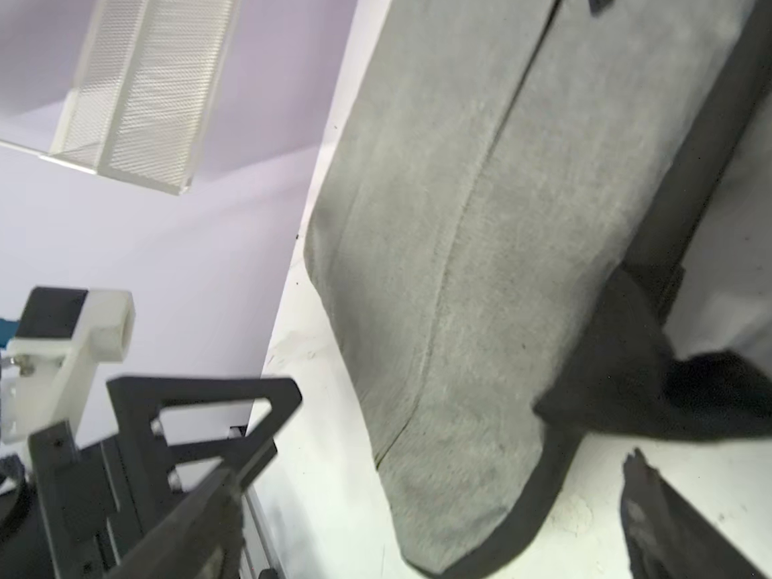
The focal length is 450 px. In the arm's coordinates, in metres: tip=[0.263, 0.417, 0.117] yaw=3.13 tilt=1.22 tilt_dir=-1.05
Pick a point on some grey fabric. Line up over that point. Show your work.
Grey fabric: pixel (471, 227)
Where the gripper would land: (675, 495)
Offset right in the picture ≈ -0.030 m
Offset up in the picture ≈ 0.087 m
Picture right, in the arm's axes = (cos(yaw), sin(yaw)) = (cos(3.13), sin(3.13)) = (-1.000, 0.012)
Picture up, in the arm's axes = (-sin(yaw), cos(yaw)) = (-0.012, -1.000)
Move = offset right · picture right + offset up · picture up = -0.030 · (-1.000, 0.012) + 0.087 · (-0.012, -1.000) = (0.029, -0.087) m
Goal = tip + move = (0.263, 0.417) + (0.029, -0.087) = (0.292, 0.330) m
Distance to move = √(0.029² + (-0.087)²) = 0.092 m
Lined up already (within 0.02 m)? 0.092 ≥ 0.02, so no
